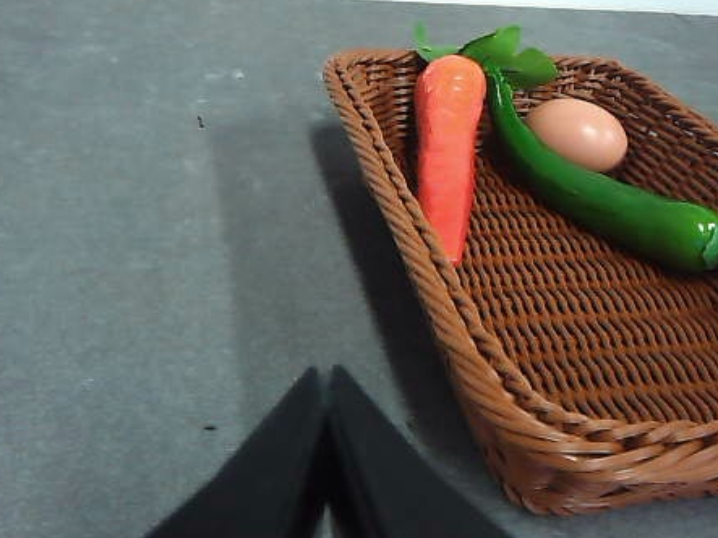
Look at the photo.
If the carrot is to end up where the egg seen at (577, 132) is now, must it go left or right in the camera view?
A) right
B) left
A

To move the green chili pepper seen at (597, 198) away from the middle of the image, do I slide it left or right?
A) left
B) right
B

If a divider is placed between the egg seen at (577, 132) and the carrot, on which side of it in the image does the egg seen at (577, 132) end up, right or left?
A) right
B) left
A

